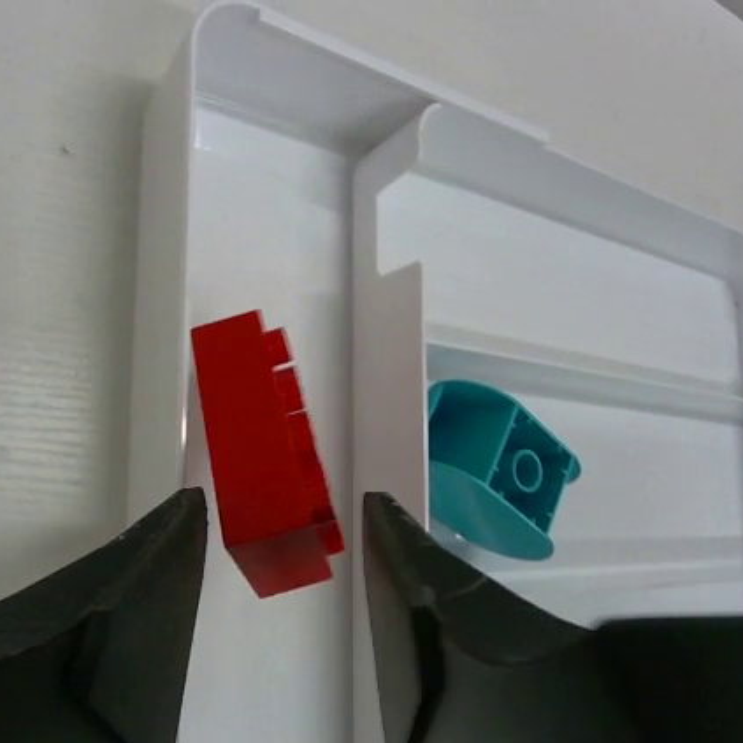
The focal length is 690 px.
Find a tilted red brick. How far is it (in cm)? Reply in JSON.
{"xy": [262, 459], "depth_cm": 15.6}
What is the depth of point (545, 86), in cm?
31.4
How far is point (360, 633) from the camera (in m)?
0.220
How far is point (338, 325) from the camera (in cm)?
23.5
